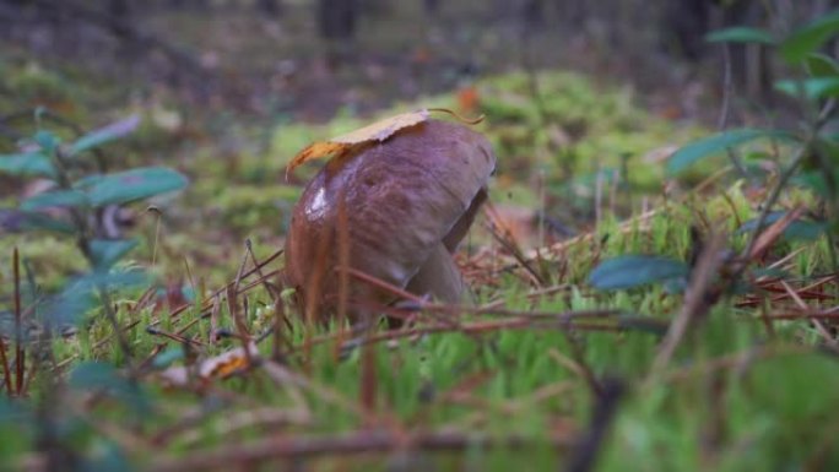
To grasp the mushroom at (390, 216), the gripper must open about 8.3 centimeters.
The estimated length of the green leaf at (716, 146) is 3.6 centimeters.
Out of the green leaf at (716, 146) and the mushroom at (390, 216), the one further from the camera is the mushroom.
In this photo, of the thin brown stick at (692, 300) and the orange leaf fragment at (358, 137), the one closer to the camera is the thin brown stick.
